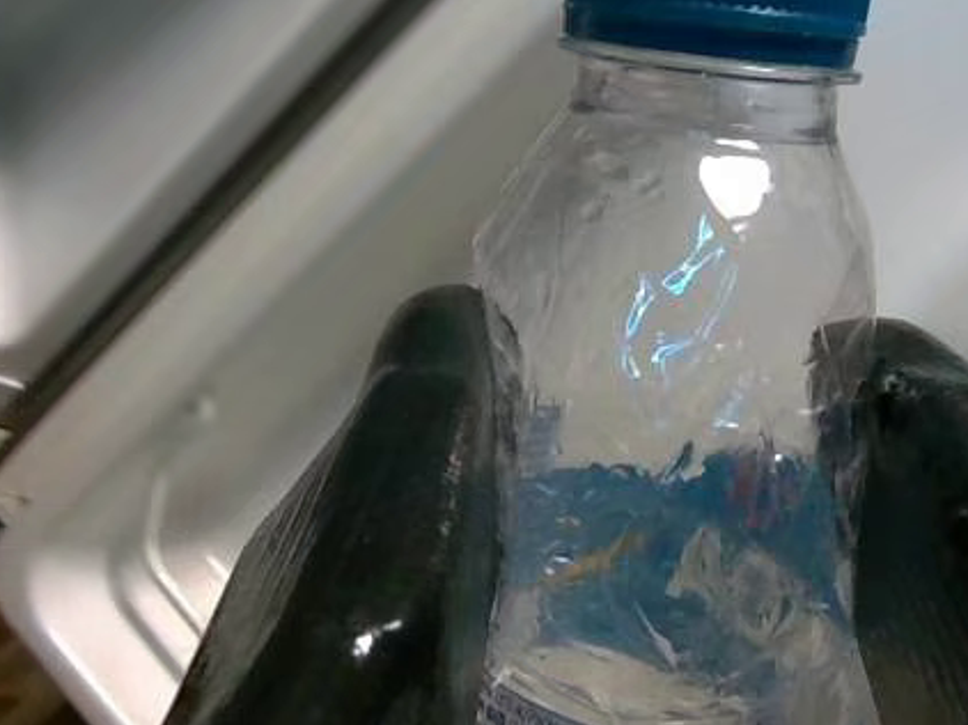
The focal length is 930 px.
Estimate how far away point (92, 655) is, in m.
0.277
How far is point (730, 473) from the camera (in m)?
0.087
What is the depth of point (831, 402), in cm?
9.0
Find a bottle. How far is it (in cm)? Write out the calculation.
Location: (670, 246)
Endpoints: (522, 367), (861, 372)
Size in the image = √((861 − 522)² + (372 − 367)²) = 339 px
Physical size ≈ 3.3 cm
Depth = focal length × physical size ÷ size in the image = 930 × 3.3 ÷ 339 = 9.1 cm
